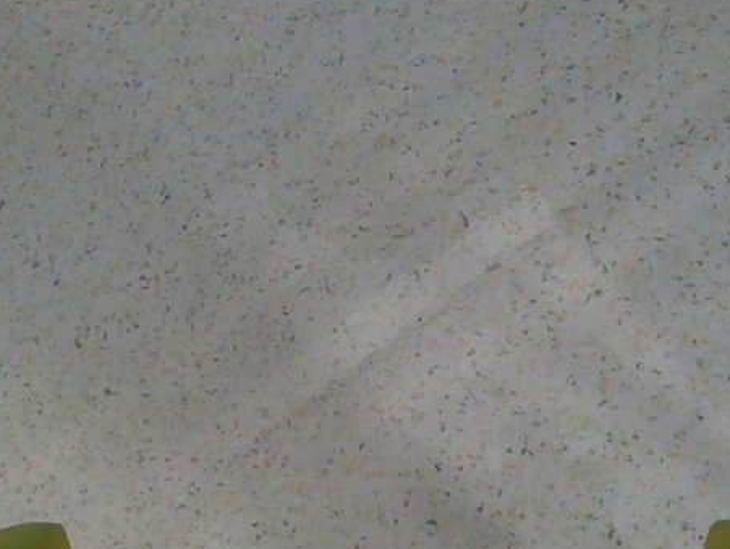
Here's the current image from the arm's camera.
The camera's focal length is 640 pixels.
The spot at pixel x=258, y=459 appears at a camera distance of 11 inches.
The image puts the spot at pixel x=117, y=250 at a depth of 13 inches.
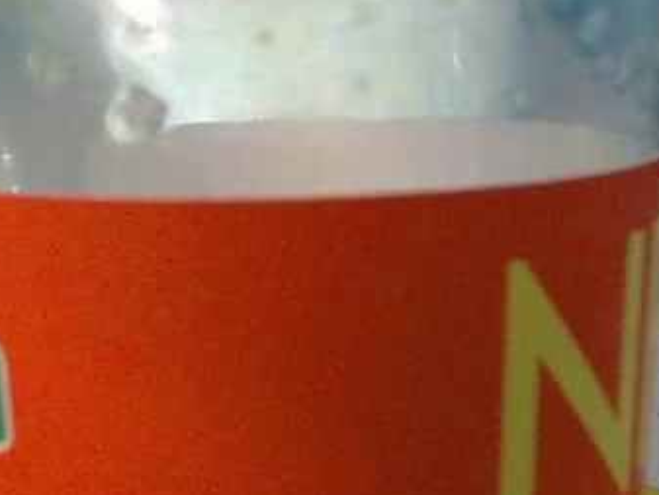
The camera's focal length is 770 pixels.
The spot at pixel x=474, y=288 appears at a camera distance of 2 inches.
The image puts the spot at pixel x=49, y=421 at a depth of 2 inches.
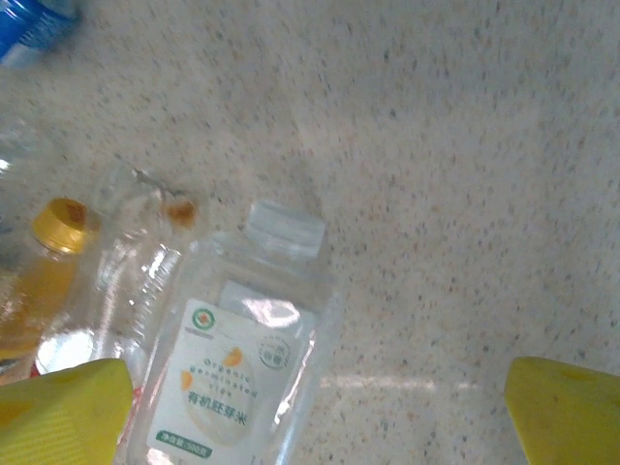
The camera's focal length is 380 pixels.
The spot at pixel x=599, y=199 appears at a camera distance of 8 inches.
The image puts the spot at pixel x=188, y=449 at a depth of 8 inches.
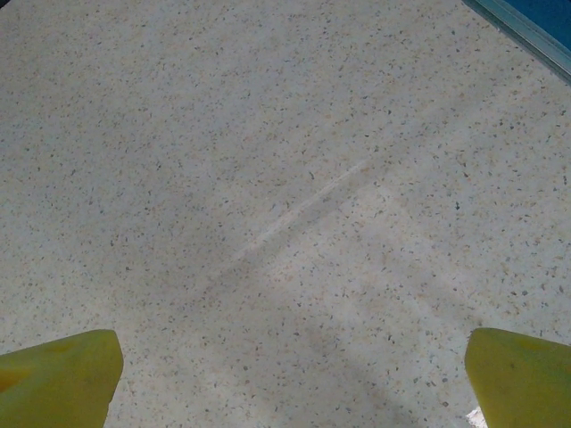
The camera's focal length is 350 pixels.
The spot at pixel x=375, y=165 appears at a camera distance of 12 inches.
The image puts the spot at pixel x=342, y=64 at a depth of 13 inches.
